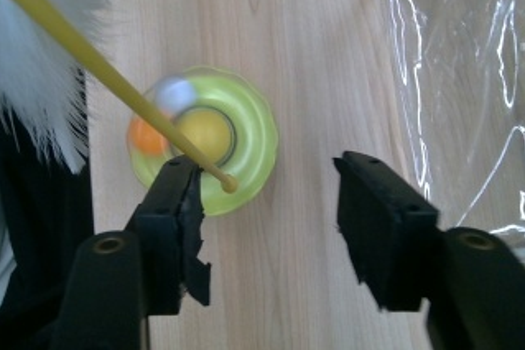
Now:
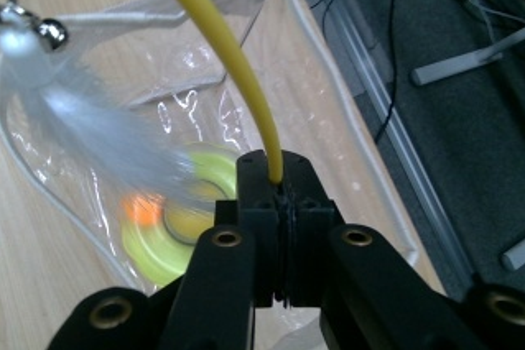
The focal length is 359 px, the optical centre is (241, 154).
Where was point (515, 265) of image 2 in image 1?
out of view
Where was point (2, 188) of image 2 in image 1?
[304, 16]
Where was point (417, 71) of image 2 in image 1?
out of view
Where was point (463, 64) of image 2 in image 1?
out of view
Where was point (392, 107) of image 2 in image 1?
out of view
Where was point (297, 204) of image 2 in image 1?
on the gripper
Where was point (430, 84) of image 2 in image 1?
out of view
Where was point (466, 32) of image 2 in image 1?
out of view
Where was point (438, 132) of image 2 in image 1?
out of view
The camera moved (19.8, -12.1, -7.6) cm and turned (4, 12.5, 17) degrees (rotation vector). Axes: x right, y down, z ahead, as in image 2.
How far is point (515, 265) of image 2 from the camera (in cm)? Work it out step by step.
Same point in image 1: out of view, so can't triangulate
Estimated depth ≈ 135.9 cm
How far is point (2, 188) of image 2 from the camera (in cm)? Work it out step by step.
Same point in image 1: (304, 16)
Lens distortion: small
Corrected for the turn = (304, 16) rotated by (-4, -12.5, -17) degrees = (187, 44)
Parallax in x = 187 − 2 = 185 px
Pixels from centre = 187 − 241 = -54 px
Depth = (focal length × move right − pixels from centre × move ahead) / parallax = (359 × 19.8 − (-54) × (-7.6)) / 185 = (7108.2 − 410.4) / 185 = 6697.8 / 185 = 36.2 cm
